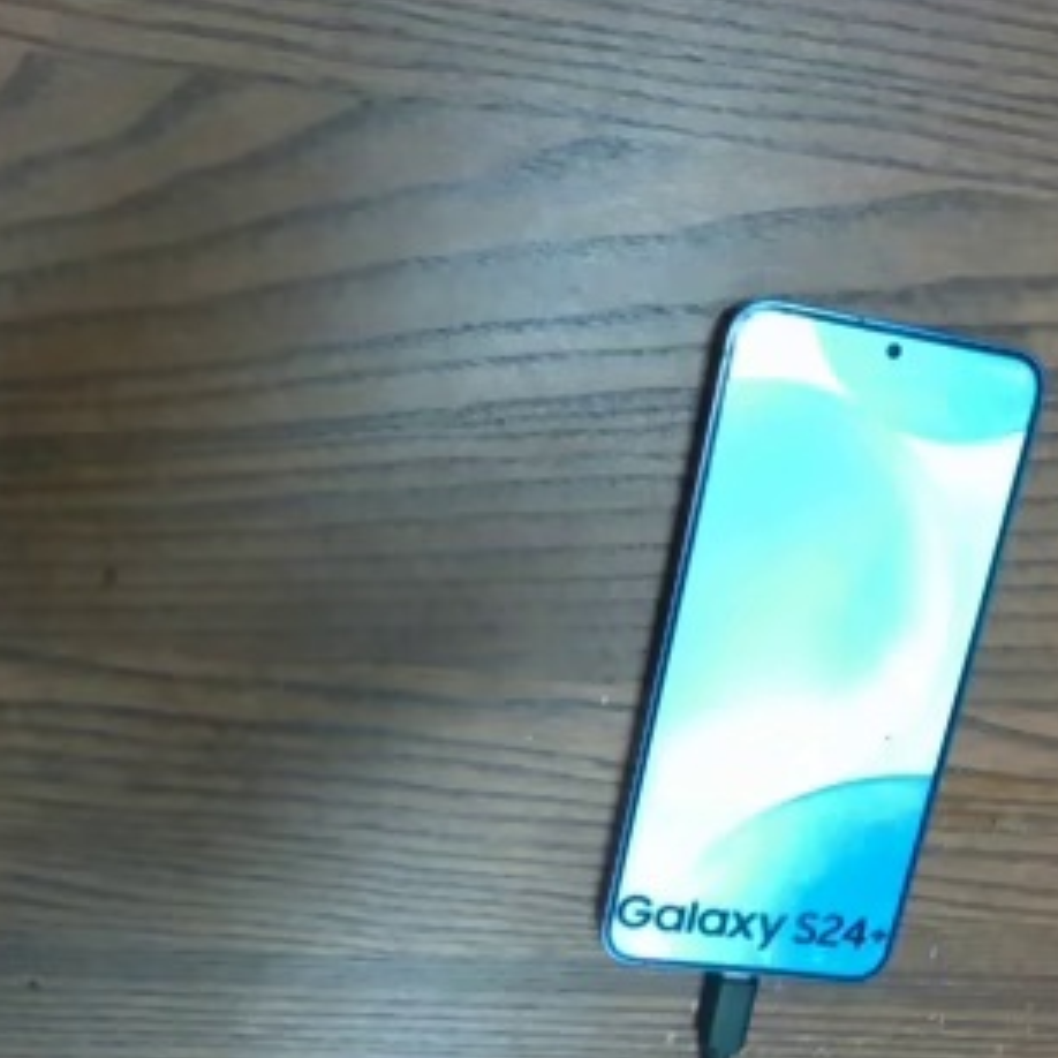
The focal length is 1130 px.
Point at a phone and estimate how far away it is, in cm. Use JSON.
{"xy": [869, 416], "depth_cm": 24.7}
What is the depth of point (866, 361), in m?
0.244
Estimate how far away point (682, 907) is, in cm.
27.1
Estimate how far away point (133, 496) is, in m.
0.239
